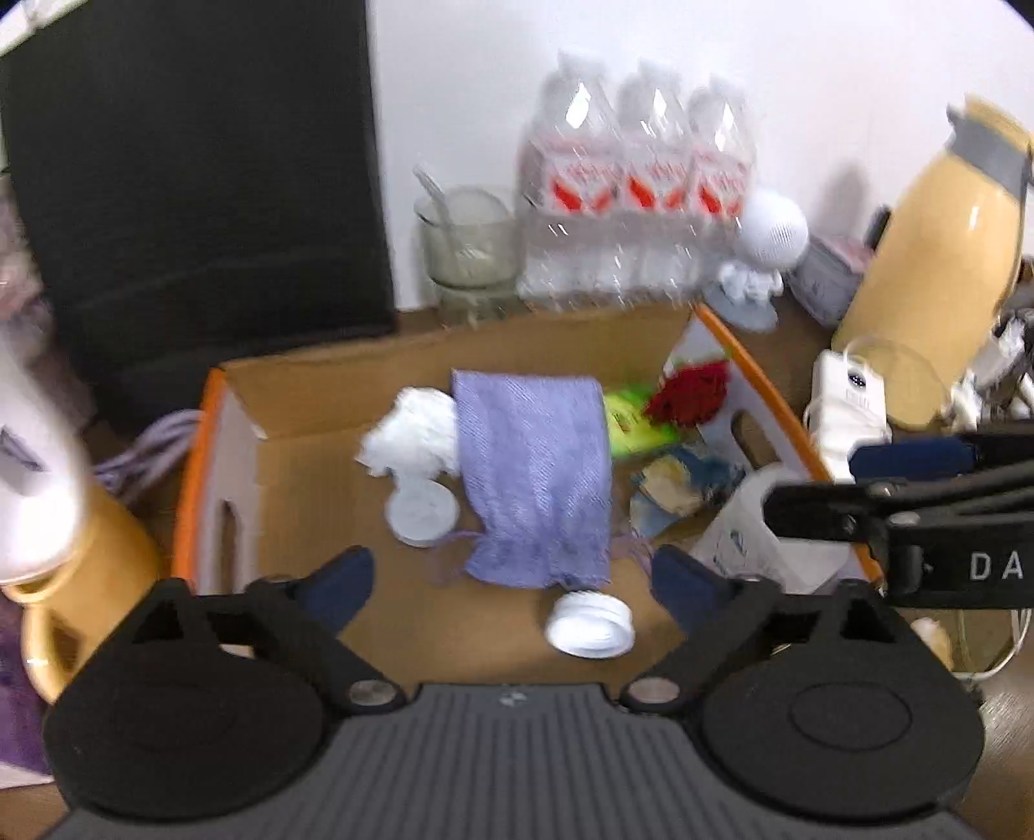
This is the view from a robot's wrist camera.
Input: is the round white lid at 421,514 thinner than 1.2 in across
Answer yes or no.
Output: no
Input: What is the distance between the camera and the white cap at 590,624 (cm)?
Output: roughly 21.4 cm
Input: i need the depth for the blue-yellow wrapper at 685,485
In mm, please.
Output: roughly 279 mm
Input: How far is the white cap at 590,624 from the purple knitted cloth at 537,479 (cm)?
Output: roughly 8.9 cm
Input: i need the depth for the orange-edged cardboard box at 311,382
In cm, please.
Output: roughly 28.3 cm
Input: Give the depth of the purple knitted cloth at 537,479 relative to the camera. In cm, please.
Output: roughly 27.0 cm
